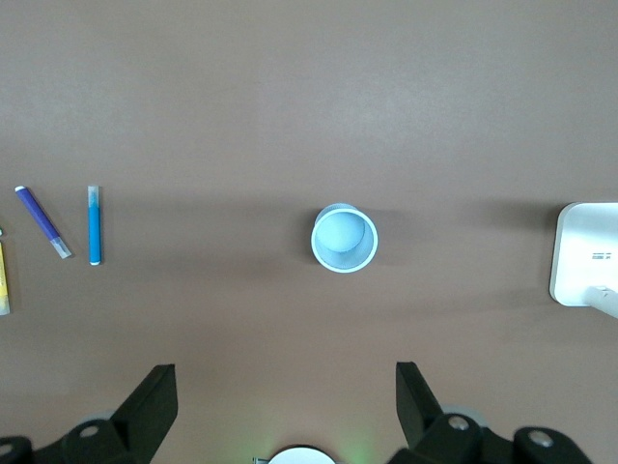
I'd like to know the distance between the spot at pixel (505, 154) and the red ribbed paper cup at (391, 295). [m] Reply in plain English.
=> I can't answer that: there isn't a red ribbed paper cup in the photo.
Locate a blue marker with one point.
=> (95, 225)
How far away from the viewer does the spot at pixel (259, 27) sit? [m] Reply in plain English.
=> About 0.540 m from the camera.
Locate a blue cup with one point.
=> (343, 240)
